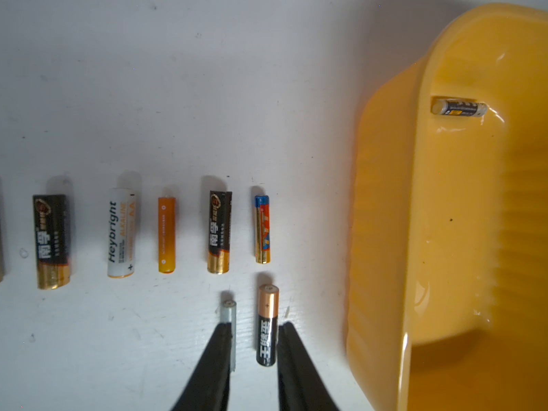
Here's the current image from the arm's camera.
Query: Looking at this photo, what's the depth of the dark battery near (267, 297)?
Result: around 15.2 cm
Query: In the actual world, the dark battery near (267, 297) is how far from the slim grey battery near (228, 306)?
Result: around 2.6 cm
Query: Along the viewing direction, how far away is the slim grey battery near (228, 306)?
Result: around 15.1 cm
